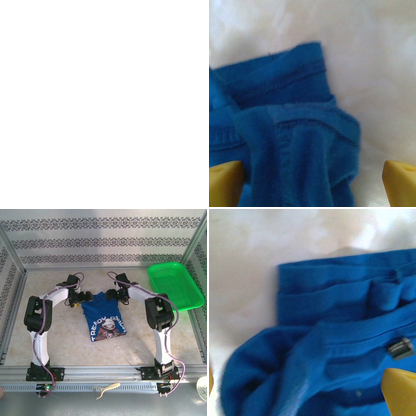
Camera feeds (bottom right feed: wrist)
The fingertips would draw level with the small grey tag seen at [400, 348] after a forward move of 3.0 centimetres.
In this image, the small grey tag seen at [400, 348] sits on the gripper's right.
